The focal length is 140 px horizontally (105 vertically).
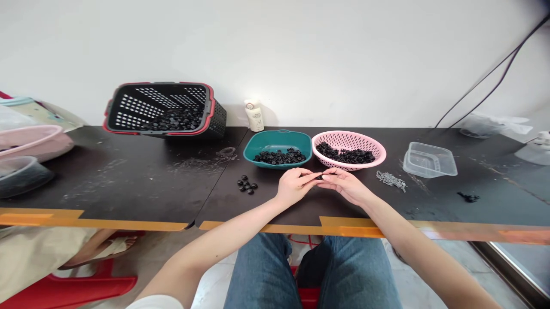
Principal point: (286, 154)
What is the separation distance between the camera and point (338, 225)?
0.32 m

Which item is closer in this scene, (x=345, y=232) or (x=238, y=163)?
(x=345, y=232)

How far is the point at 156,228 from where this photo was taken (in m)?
0.32

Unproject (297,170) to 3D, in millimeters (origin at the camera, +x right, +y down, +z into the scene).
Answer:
(25, 50, 318)

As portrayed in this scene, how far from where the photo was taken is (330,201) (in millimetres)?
393

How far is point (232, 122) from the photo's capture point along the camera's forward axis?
671 mm

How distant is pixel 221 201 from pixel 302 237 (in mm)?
834

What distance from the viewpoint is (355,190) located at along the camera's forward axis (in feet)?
0.98

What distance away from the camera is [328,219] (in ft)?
1.08

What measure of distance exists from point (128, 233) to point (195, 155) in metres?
0.92

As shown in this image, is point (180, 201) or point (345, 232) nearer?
point (345, 232)

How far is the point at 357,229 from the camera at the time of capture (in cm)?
30.9

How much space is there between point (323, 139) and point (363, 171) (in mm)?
208

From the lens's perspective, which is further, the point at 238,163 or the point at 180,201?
the point at 238,163

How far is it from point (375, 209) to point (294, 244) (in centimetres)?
86.5

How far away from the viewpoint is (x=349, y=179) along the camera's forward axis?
321 millimetres

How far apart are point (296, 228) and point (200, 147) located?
1.783ft

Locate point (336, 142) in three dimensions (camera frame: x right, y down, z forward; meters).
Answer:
(0.205, -0.066, 0.558)

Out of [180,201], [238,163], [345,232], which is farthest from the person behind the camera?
[238,163]

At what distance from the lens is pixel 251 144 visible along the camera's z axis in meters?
0.47

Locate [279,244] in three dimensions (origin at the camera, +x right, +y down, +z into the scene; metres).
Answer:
(-0.028, 0.432, 0.490)

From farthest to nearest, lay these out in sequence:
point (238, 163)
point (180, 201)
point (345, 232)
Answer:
1. point (238, 163)
2. point (180, 201)
3. point (345, 232)

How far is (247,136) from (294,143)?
0.749 feet
